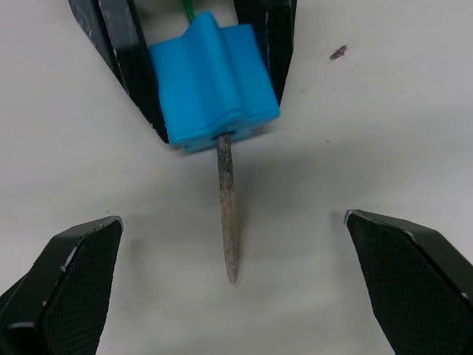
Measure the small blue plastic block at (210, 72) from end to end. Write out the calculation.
Actual span ~ 3.2 cm
Edge pixels: (196, 18), (226, 131)
Span in the image = sqrt((226 - 196)**2 + (131 - 18)**2) = 117 px
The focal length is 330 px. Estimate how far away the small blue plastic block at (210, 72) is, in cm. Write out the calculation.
Distance from the camera = focal length * actual span / span in the image = 330 * 3.2 / 117 = 9.0 cm
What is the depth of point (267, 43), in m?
0.095
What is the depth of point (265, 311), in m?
0.110
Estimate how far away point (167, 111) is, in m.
0.095
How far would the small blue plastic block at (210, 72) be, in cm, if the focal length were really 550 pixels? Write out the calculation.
Distance from the camera = focal length * actual span / span in the image = 550 * 3.2 / 117 = 15.0 cm
